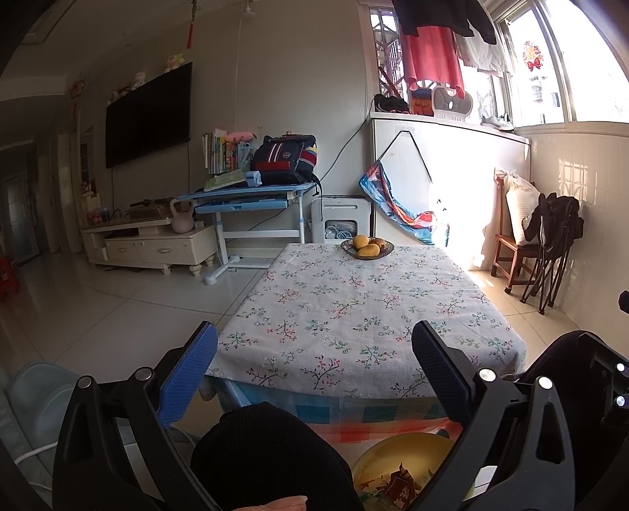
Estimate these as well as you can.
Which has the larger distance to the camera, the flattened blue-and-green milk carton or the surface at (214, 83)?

Flattened blue-and-green milk carton not visible

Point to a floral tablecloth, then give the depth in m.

(353, 314), 0.41 m

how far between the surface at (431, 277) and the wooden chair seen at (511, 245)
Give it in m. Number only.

1.11

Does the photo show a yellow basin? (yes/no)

Yes

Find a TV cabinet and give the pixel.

(149, 243)

